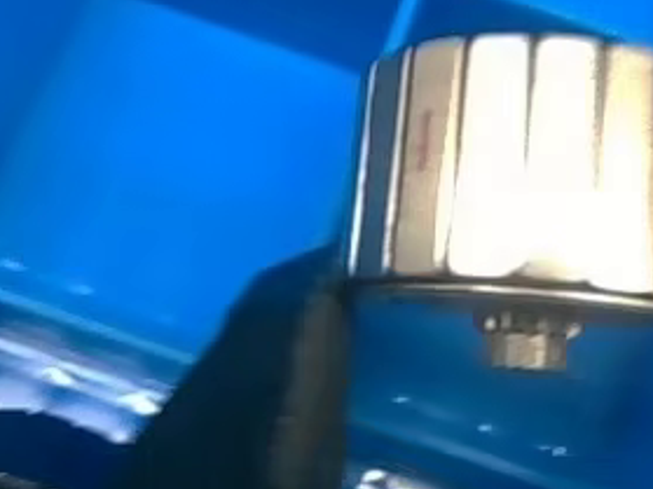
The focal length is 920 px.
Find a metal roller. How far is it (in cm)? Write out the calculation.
Location: (539, 176)
Opposite edges: (538, 36), (538, 368)
Span in the image = 368 - 36 = 332 px
Actual span ≈ 3.4 cm
Depth = focal length · actual span / span in the image = 920 · 3.4 / 332 = 9.4 cm
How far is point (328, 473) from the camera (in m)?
0.077
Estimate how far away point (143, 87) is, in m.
0.149
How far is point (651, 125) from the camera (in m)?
0.090
